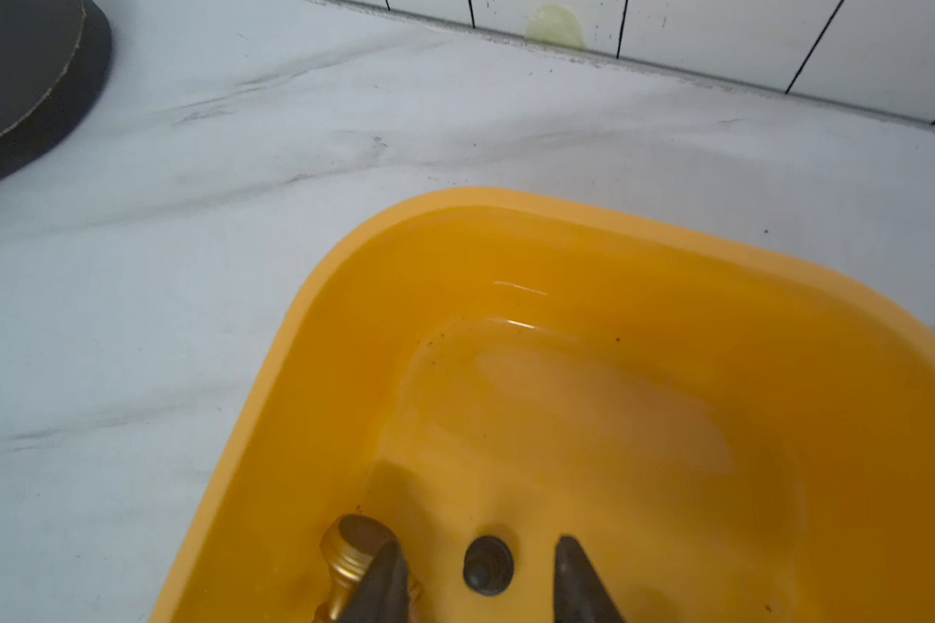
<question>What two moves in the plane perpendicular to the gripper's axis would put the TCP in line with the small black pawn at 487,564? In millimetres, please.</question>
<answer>The alignment correction needed for the small black pawn at 487,564 in the end effector's frame is 3 millimetres right and 49 millimetres down.</answer>
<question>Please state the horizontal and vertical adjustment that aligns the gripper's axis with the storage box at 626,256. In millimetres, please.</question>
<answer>The alignment correction needed for the storage box at 626,256 in the gripper frame is 39 millimetres right and 38 millimetres up.</answer>
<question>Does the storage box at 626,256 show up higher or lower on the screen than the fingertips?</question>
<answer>The storage box at 626,256 is higher in the picture.</answer>
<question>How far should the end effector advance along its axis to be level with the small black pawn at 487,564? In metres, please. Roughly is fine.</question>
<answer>Something like 0.04 metres.</answer>
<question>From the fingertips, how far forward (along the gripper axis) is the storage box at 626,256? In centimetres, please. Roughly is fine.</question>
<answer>Looks like 6 centimetres.</answer>
